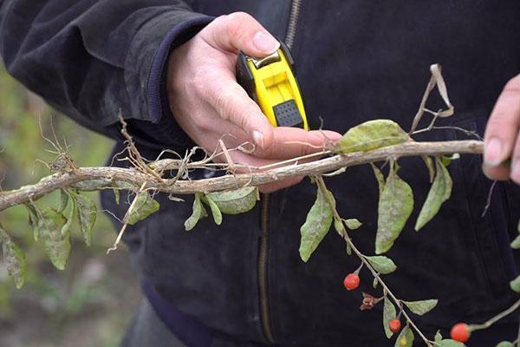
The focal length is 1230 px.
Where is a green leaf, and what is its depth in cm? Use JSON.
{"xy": [393, 211], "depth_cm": 76.8}
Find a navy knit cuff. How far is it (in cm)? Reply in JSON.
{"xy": [159, 85], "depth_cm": 95.9}
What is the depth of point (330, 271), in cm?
102.3
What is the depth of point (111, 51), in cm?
103.2
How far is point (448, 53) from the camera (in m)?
0.97
